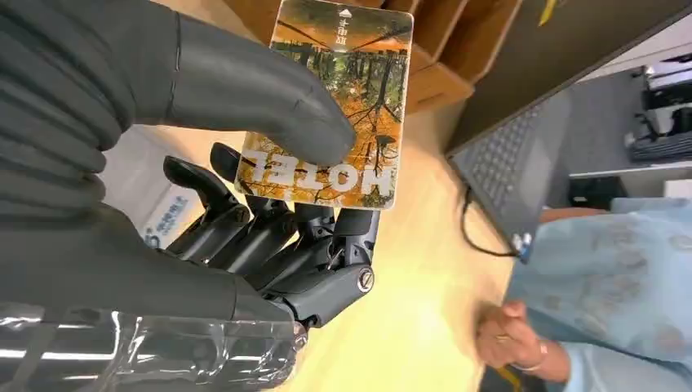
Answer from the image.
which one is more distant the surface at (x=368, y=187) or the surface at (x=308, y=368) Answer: surface at (x=308, y=368)
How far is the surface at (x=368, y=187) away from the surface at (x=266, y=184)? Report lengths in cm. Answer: 4.2
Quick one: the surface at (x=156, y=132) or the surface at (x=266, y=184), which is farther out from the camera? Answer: surface at (x=156, y=132)
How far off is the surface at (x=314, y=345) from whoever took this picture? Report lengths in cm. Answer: 30.7
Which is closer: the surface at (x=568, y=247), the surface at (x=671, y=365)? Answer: surface at (x=671, y=365)
